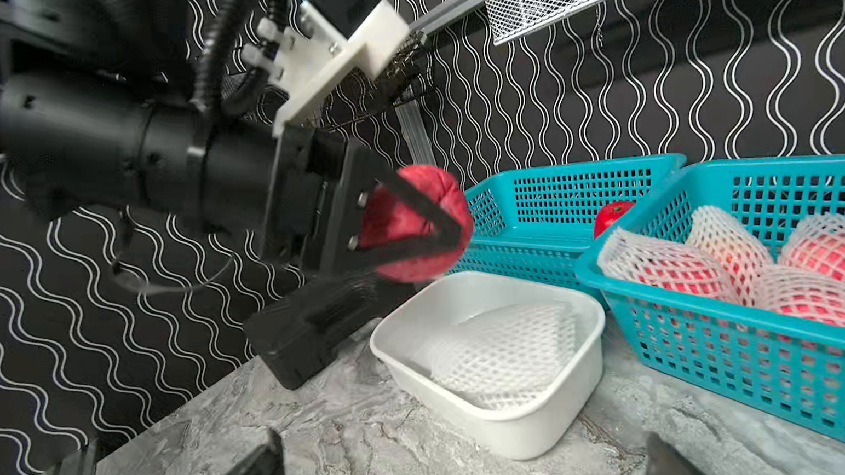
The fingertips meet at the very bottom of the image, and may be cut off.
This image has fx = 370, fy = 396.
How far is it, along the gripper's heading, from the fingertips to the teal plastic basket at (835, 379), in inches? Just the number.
3.9

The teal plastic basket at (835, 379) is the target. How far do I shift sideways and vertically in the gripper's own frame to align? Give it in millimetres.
212 right, then 67 down

